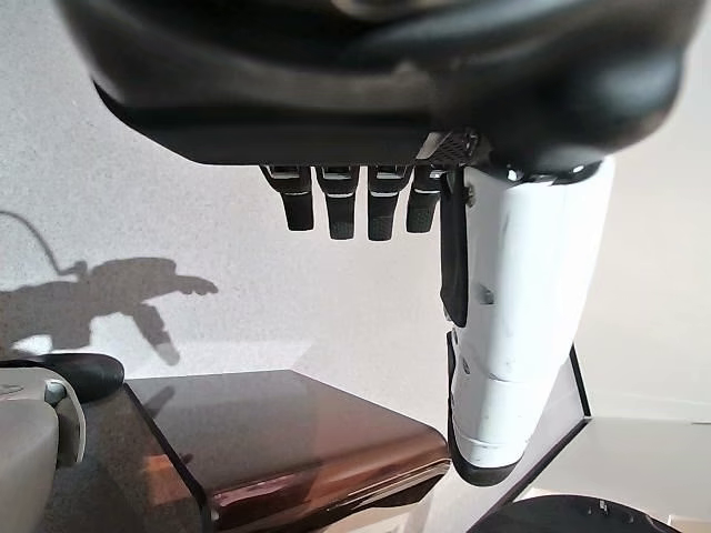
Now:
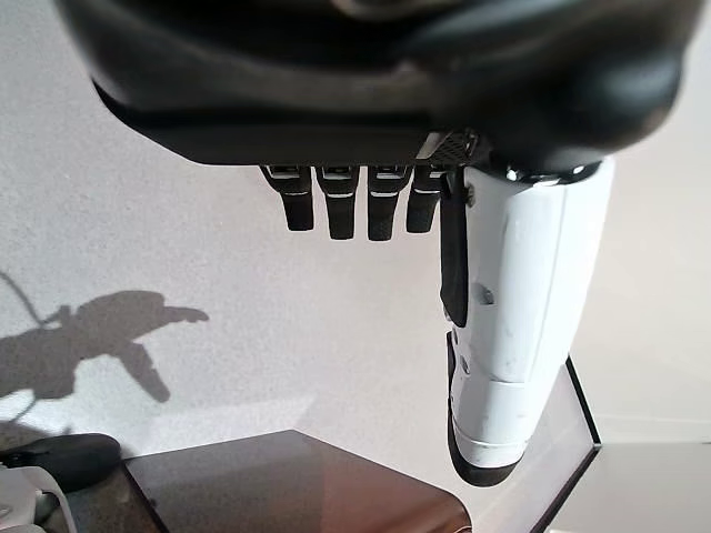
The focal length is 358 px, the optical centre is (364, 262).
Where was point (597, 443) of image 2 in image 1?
[587, 416]
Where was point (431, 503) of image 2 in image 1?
[414, 434]
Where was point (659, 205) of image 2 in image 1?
[681, 183]
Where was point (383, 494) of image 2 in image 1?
[370, 424]
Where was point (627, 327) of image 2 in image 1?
[631, 305]
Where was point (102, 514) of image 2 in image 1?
[106, 427]
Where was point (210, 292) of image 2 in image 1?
[215, 232]
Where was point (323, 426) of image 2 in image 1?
[320, 371]
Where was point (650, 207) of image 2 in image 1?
[671, 183]
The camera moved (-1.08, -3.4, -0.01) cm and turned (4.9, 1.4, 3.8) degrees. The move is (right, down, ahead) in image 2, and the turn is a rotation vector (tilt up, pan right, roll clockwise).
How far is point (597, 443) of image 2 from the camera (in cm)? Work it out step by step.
Match in image 1: (587, 416)
Lens distortion: small
Corrected for the turn = (587, 416) rotated by (-4.9, -1.4, -3.8) degrees = (594, 435)
Disparity in y = 435 - 443 = -8 px, too small to triangulate
Depth by eye ~ 151.0 cm
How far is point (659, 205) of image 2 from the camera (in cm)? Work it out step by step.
Match in image 1: (681, 183)
Lens distortion: small
Corrected for the turn = (681, 183) rotated by (-4.9, -1.4, -3.8) degrees = (656, 196)
Disparity in y = 196 - 205 = -9 px, too small to triangulate
Depth by eye ~ 123.8 cm
